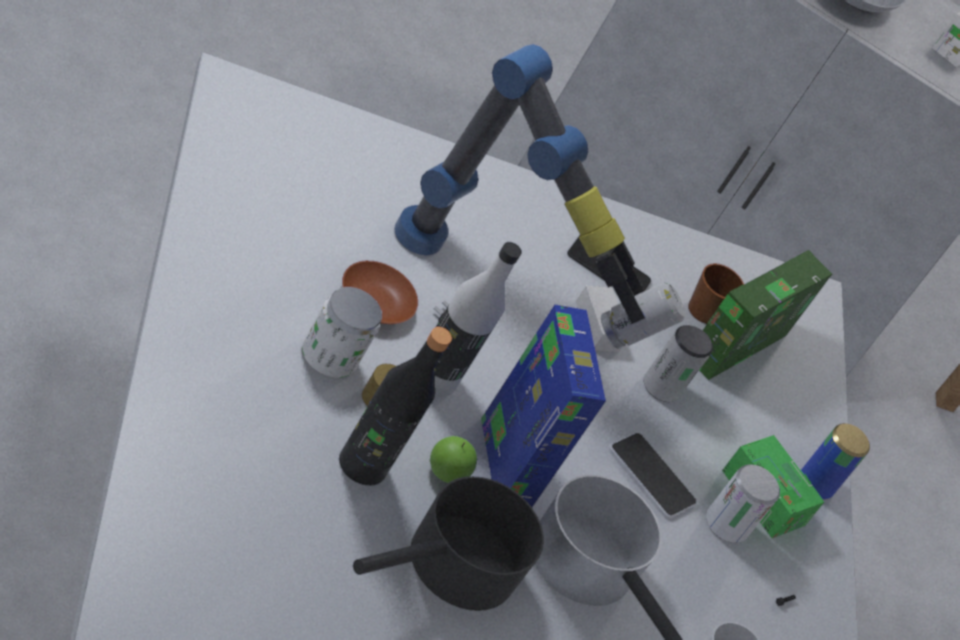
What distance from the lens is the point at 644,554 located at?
3833mm

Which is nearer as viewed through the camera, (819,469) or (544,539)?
(544,539)

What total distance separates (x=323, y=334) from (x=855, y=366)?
219.3cm

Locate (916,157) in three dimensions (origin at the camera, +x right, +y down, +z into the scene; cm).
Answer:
(86.8, -32.3, 517.7)

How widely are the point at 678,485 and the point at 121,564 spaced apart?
94.3cm

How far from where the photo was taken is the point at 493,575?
3.629 metres

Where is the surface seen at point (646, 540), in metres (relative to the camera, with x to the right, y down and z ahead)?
(0.245, 0.325, 3.837)

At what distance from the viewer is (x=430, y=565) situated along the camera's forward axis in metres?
3.666

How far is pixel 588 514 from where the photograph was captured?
389.1 cm

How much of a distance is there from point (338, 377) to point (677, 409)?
0.588m

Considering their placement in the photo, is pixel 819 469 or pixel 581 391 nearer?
pixel 581 391

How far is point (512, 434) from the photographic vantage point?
3.827 meters

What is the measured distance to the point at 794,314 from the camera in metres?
4.275

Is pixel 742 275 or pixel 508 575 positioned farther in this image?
pixel 742 275

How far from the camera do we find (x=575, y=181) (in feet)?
12.679

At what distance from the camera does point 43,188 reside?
5107mm

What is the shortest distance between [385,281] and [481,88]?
1869mm

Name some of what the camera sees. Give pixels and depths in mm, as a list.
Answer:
- can (678, 363): 4067 mm
